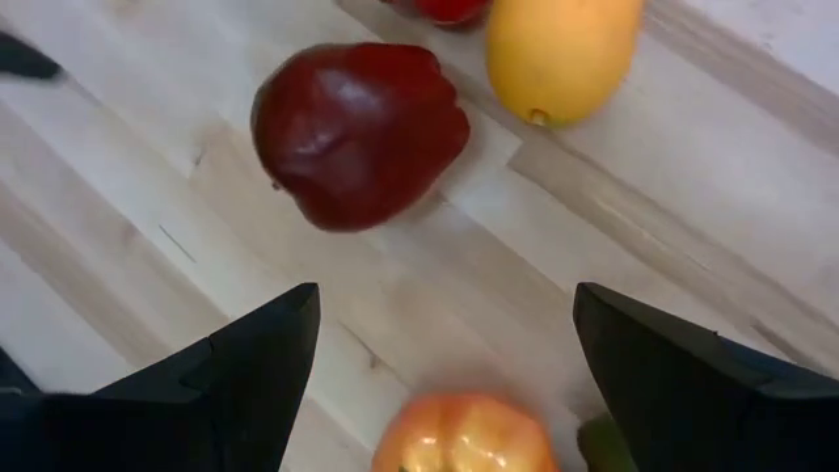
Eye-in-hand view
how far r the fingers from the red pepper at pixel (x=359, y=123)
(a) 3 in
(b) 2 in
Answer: (a)
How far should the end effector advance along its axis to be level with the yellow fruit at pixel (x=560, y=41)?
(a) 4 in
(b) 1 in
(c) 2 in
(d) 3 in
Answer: (d)
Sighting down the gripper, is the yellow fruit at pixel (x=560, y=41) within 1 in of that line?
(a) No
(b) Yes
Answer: (a)
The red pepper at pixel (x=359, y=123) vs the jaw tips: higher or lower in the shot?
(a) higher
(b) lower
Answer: (a)
